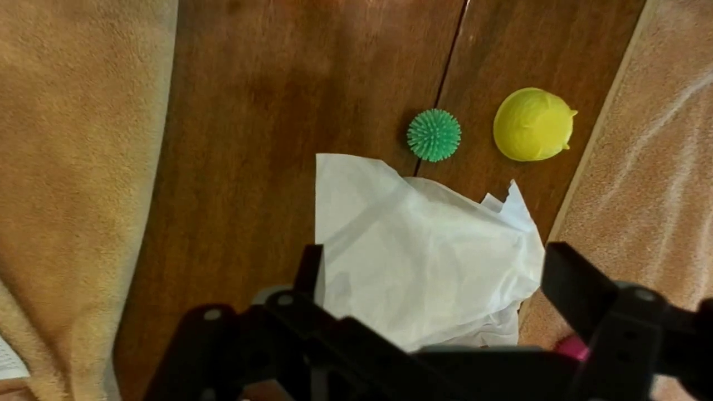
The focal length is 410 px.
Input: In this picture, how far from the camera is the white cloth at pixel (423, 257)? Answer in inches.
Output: Close to 13.5 in.
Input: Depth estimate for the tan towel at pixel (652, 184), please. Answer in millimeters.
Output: 369 mm, roughly.
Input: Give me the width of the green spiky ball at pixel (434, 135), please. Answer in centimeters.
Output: Around 3.9 cm across.
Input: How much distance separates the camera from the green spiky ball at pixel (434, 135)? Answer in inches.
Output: Estimated at 11.7 in.
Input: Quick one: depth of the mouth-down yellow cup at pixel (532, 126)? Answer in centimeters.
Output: Estimated at 30.4 cm.
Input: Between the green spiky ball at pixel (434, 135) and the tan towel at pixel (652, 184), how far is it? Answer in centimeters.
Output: The distance is about 22.5 cm.
